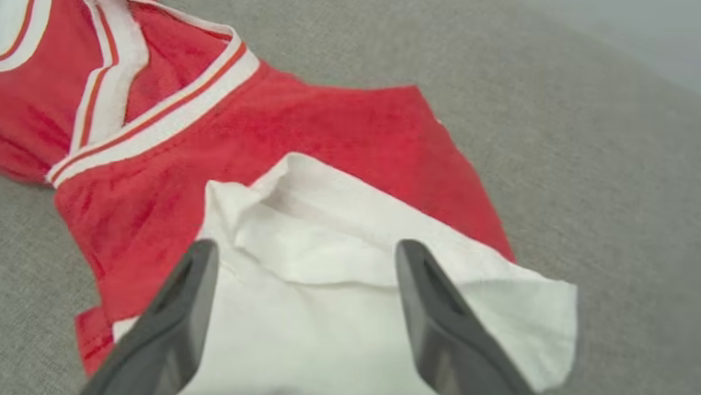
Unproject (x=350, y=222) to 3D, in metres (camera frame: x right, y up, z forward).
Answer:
(0.000, -0.008, 0.145)

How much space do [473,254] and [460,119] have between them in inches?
5.23

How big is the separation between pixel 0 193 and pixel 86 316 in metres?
0.077

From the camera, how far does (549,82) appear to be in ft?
0.997

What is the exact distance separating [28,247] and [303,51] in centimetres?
17.8

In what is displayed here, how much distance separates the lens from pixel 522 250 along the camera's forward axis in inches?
9.02

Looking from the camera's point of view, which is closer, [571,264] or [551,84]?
[571,264]

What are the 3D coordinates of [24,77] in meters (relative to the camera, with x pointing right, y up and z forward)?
(-0.151, 0.056, 0.195)

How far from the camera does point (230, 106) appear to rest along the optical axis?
17.7 cm

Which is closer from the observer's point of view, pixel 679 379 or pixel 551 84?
pixel 679 379

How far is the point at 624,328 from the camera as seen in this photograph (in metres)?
0.222

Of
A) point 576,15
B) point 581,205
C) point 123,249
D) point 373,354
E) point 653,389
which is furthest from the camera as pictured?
point 576,15

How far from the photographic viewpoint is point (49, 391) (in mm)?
161

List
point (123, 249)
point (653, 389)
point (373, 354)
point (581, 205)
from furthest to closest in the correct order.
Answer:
point (581, 205), point (653, 389), point (123, 249), point (373, 354)

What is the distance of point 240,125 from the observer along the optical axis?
0.565 feet

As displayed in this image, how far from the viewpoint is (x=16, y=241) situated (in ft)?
0.599

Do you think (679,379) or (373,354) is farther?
(679,379)

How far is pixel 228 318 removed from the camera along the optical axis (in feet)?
0.430

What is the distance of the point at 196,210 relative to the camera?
6.11 inches

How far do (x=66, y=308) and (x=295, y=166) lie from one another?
11.9 centimetres

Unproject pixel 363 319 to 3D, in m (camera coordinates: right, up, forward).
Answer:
(0.004, -0.036, 0.134)

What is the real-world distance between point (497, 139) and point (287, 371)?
0.623 feet

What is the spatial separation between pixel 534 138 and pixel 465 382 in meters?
0.227
